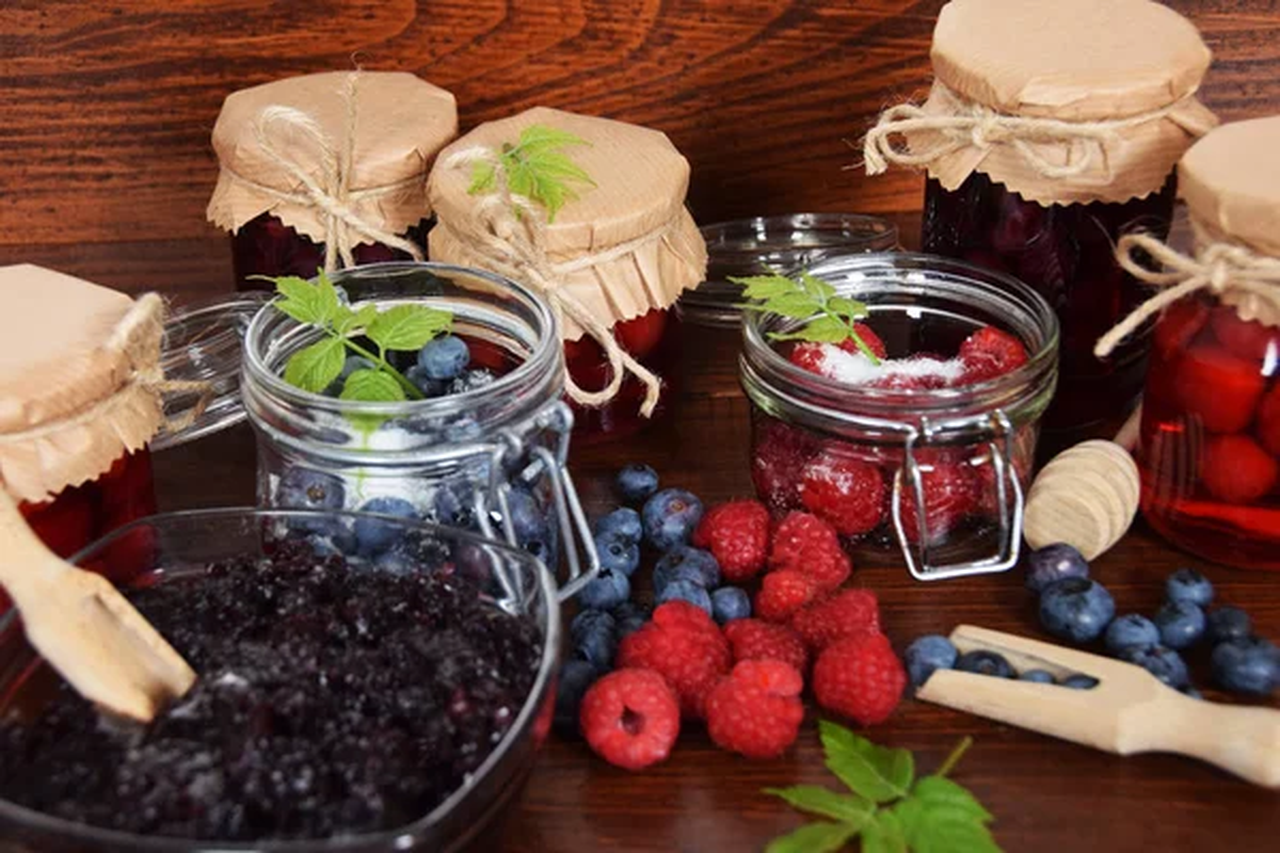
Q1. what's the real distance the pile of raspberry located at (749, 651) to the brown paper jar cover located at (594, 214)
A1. About 15.4 centimeters apart.

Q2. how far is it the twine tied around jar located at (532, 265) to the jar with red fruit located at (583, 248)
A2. The distance is about 1.8 centimeters.

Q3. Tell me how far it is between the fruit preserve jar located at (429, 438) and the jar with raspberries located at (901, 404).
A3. Approximately 14.6 centimeters.

